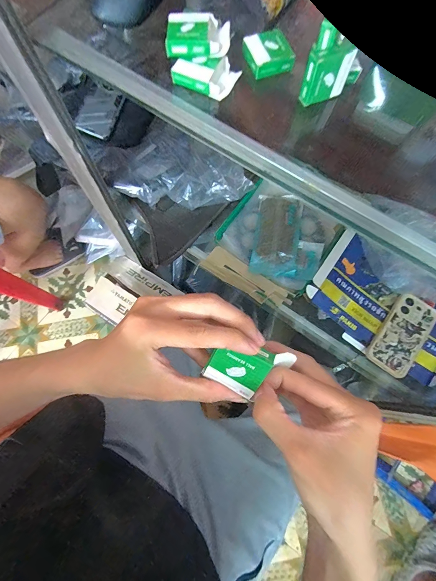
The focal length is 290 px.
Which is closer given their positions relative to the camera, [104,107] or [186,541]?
[186,541]

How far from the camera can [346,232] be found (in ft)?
2.09

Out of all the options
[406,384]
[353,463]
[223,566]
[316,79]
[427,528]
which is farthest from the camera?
[427,528]

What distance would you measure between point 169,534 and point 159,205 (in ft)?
2.00

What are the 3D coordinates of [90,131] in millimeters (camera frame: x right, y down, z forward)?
(-265, -329, 613)

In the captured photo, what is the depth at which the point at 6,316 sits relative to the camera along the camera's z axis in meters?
1.03

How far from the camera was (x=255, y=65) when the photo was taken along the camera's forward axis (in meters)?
0.33

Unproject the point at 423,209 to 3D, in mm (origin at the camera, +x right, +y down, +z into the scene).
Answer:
(387, -153, 563)

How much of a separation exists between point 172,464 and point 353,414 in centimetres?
34.8

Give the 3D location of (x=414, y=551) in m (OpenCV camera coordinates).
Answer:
(0.556, 0.743, 0.827)

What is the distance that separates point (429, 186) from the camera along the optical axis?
0.53 metres

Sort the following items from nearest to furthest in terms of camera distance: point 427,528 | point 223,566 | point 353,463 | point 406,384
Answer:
point 353,463
point 223,566
point 406,384
point 427,528

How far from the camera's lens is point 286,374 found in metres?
0.24

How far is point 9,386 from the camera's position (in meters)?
0.27

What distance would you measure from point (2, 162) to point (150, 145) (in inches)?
30.05

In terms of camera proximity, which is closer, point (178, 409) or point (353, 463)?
point (353, 463)

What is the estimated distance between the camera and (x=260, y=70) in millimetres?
331

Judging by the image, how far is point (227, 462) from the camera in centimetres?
47.7

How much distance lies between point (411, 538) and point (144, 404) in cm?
95.1

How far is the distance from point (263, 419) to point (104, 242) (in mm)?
917

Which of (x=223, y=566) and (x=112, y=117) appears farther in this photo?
(x=112, y=117)

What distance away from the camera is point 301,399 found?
28.4 cm

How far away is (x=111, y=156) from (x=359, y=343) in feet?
2.11
